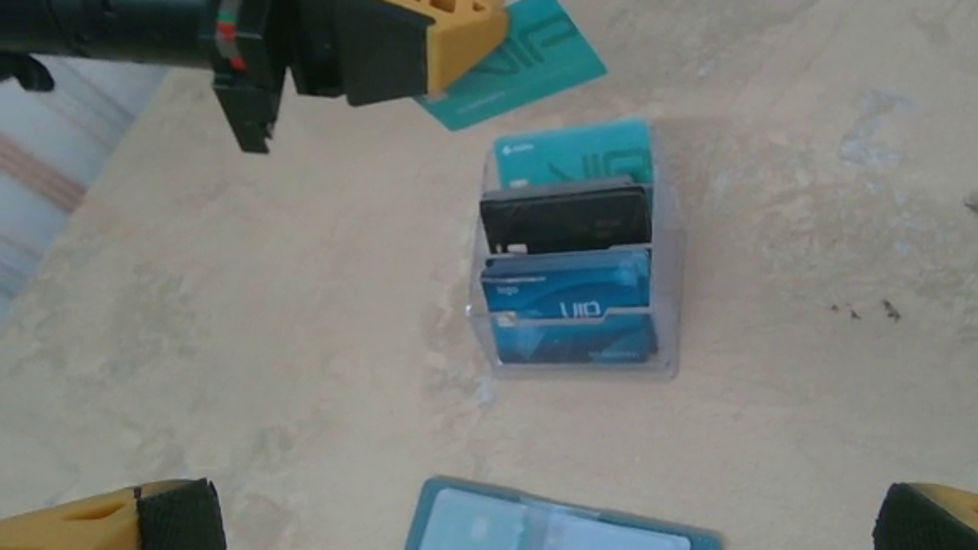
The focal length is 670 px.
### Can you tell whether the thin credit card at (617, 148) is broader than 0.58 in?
yes

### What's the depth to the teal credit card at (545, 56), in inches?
10.9 in

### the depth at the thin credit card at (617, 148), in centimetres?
35.5 cm

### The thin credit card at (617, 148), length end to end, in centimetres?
9.0 cm

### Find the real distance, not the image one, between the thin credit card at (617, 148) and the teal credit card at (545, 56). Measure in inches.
3.6 in

